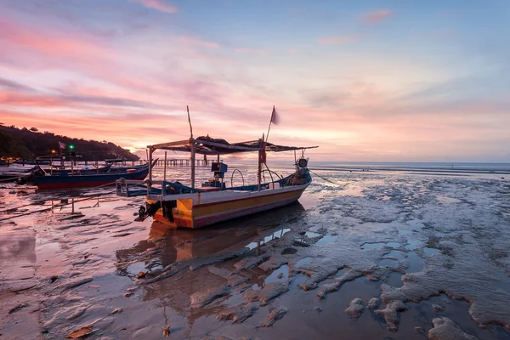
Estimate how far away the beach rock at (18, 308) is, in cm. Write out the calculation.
Edges: (8, 312), (27, 303)
Actual size ≈ 35.7 cm
Size in pixels = √((27 − 8)² + (312 − 303)²) = 21 px
Focal length ≈ 250 px
Distance from the camera = focal length × actual size ÷ size in pixels = 250 × 35.7 ÷ 21 = 425.0 cm
